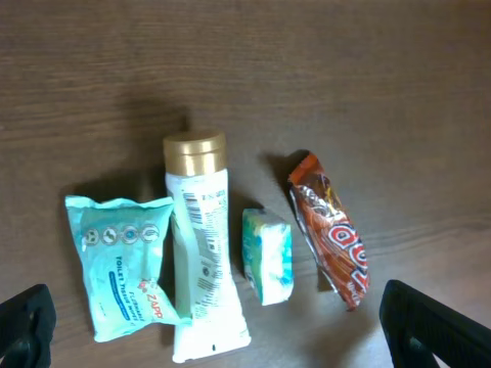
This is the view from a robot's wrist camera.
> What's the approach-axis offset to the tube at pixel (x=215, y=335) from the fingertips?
6 in
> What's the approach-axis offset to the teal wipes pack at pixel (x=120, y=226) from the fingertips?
6 in
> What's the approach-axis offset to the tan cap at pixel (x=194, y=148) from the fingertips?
6 in
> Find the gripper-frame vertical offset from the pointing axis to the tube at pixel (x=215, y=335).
Down by 7 in
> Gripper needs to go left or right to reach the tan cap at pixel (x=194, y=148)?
Left
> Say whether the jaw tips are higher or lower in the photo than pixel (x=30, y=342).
Higher
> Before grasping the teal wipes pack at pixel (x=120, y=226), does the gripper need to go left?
Yes
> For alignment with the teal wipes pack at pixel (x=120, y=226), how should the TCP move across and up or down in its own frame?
Left by 3 in; down by 3 in
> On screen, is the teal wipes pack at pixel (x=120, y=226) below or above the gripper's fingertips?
Above
